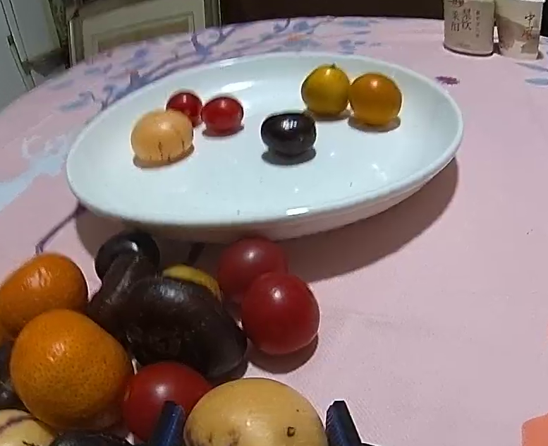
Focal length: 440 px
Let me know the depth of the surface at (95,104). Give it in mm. Somewhere near 465 mm.
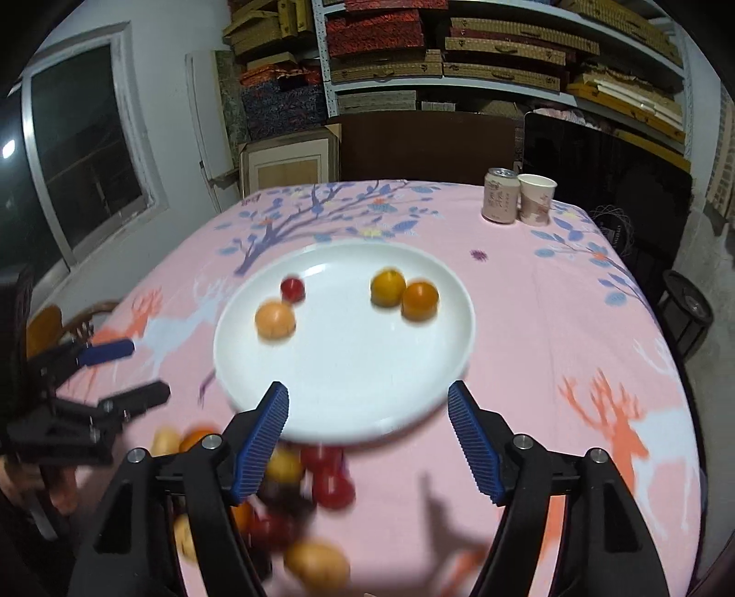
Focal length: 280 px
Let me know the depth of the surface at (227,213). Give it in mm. Somewhere near 602 mm.
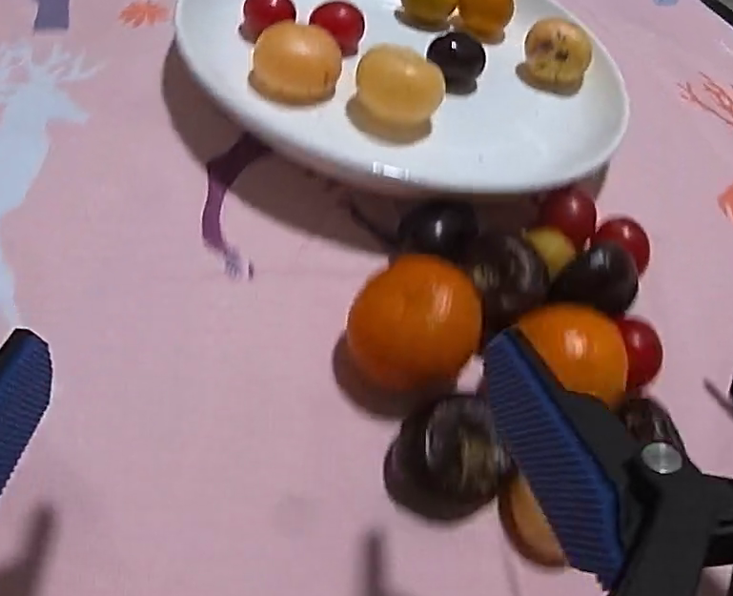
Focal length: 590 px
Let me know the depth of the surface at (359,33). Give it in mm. Somewhere near 301 mm.
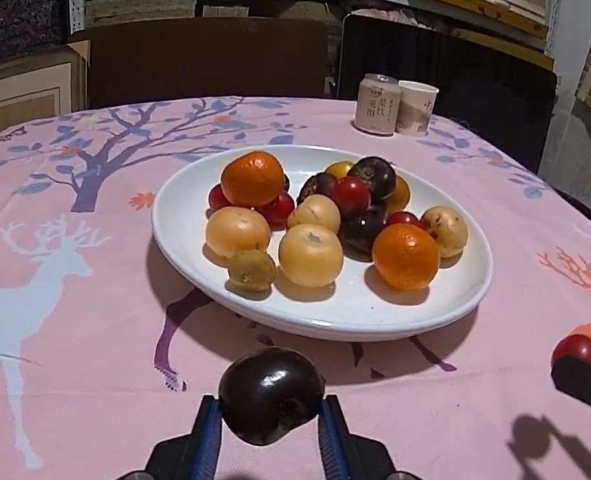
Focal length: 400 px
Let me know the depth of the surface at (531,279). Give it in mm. Somewhere near 317 mm.
